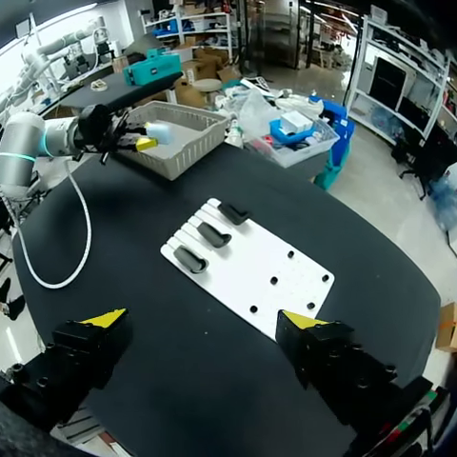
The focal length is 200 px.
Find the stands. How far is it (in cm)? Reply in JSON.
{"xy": [202, 233], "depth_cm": 35.3}
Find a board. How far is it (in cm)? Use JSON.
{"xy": [267, 276], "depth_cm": 32.9}
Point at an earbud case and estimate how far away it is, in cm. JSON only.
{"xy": [160, 133], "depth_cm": 32.6}
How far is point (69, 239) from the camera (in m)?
0.423
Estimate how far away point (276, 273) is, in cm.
33.0
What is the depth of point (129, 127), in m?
0.346
